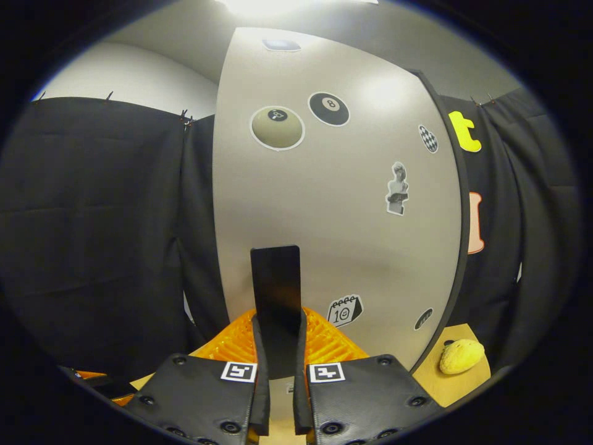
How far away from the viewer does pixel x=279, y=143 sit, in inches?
The estimated depth of pixel x=279, y=143 from the camera is 5.2 inches.
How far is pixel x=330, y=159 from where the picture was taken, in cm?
From the viewpoint of this photo, pixel x=330, y=159 is 14.7 centimeters away.
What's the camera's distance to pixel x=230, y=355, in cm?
From the lens, pixel x=230, y=355 is about 6.8 centimeters away.
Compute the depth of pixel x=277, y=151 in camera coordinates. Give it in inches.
The distance from the camera to pixel x=277, y=151 is 5.2 inches.
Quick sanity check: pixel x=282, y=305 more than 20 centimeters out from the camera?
no
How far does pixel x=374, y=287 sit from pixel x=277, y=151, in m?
Measured in 3D, the distance from pixel x=277, y=151 to pixel x=374, y=287 is 0.164 meters.
